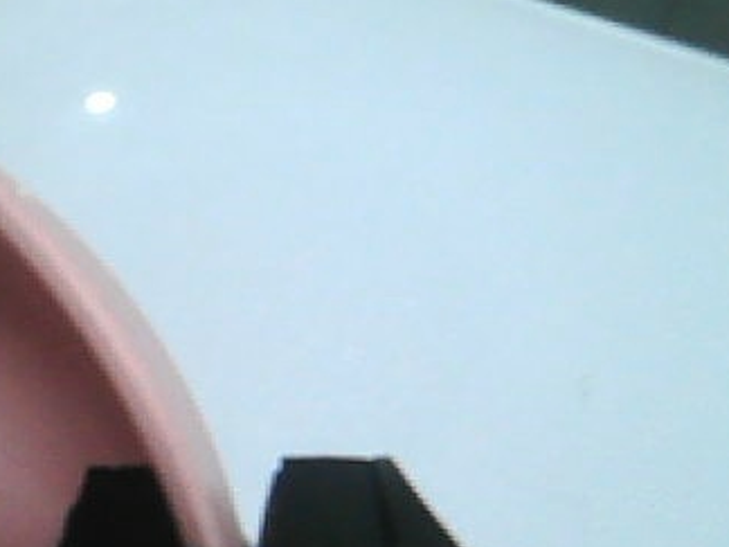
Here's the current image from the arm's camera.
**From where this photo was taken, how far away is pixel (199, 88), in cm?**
About 54.6 centimetres.

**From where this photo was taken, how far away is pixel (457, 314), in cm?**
About 44.9 centimetres.

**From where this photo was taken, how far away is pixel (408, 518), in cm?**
About 10.1 centimetres.

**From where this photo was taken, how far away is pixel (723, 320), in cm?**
About 47.4 centimetres.

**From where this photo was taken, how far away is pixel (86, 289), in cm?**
About 8.8 centimetres.

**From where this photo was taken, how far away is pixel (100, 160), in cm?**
About 48.7 centimetres.

